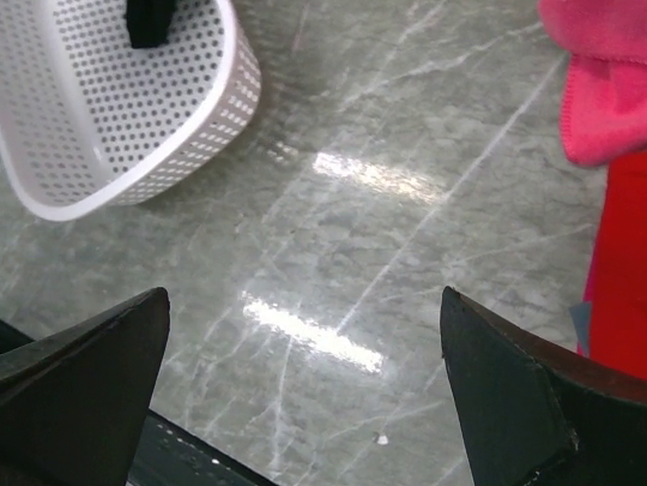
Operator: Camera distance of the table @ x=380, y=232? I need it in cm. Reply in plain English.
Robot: The z-distance from the camera to the table @ x=380, y=232 is 36.0 cm.
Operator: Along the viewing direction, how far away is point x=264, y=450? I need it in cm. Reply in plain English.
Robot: Seen from the camera, point x=264, y=450 lies at a depth of 38.4 cm.
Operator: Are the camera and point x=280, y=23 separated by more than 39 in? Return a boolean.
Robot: false
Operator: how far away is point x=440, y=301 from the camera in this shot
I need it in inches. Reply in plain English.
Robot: The camera sees point x=440, y=301 at a depth of 13.4 in.
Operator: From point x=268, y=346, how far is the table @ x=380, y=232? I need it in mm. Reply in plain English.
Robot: A straight line from point x=268, y=346 to the table @ x=380, y=232 would be 131 mm long.
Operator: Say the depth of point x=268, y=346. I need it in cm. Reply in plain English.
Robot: The camera is separated from point x=268, y=346 by 38.8 cm.
